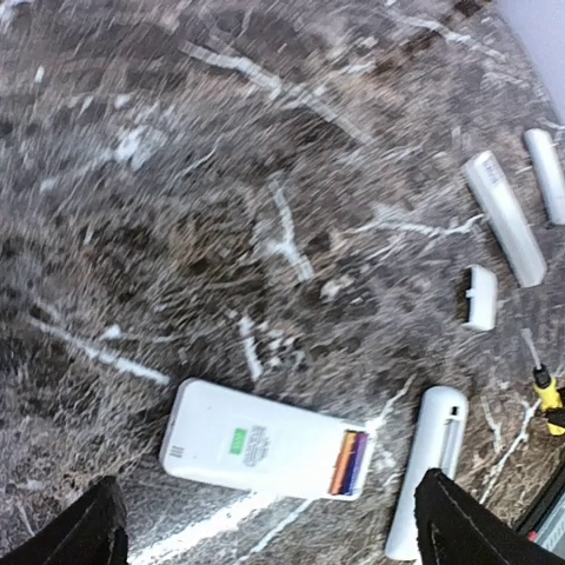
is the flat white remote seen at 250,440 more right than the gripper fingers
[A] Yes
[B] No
[B] No
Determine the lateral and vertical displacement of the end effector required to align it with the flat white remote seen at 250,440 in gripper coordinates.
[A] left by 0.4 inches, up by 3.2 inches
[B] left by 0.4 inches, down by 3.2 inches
[B] left by 0.4 inches, down by 3.2 inches
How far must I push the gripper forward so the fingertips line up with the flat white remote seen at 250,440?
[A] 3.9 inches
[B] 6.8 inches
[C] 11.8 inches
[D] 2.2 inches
[A] 3.9 inches
